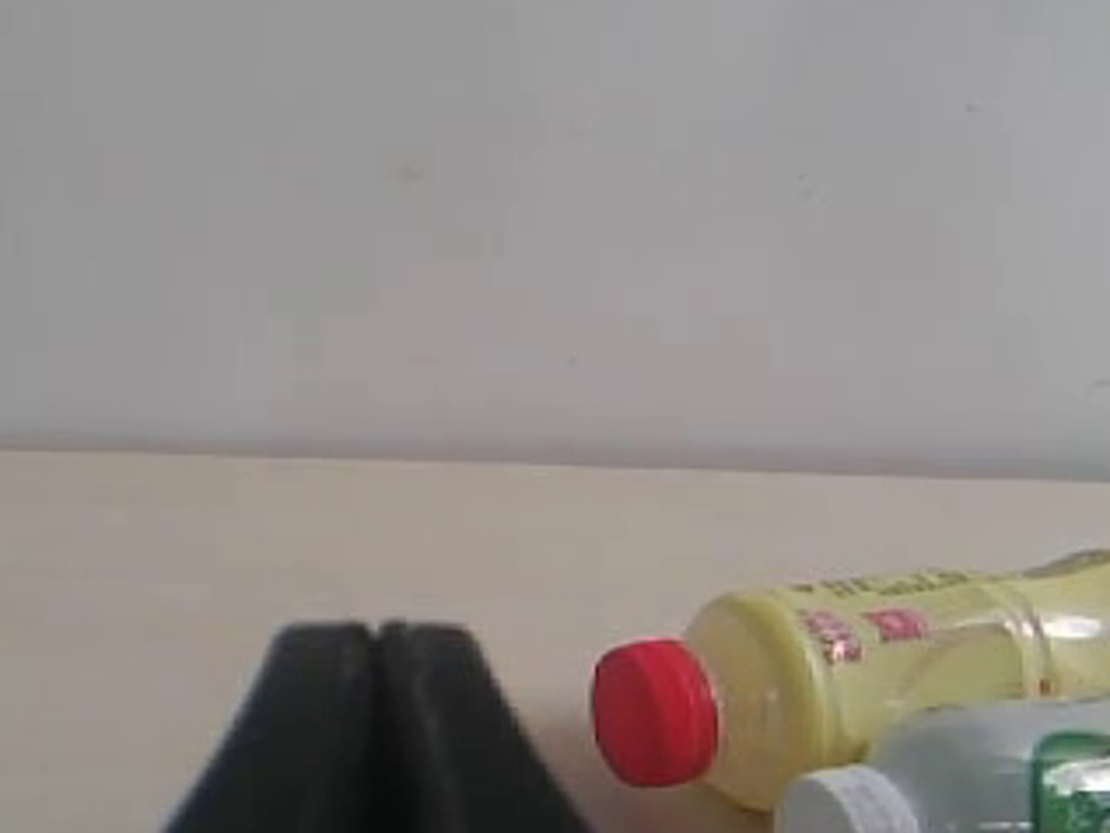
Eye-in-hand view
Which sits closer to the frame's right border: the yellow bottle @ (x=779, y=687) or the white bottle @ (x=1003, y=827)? the white bottle
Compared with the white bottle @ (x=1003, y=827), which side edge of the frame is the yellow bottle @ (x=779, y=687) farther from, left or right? right
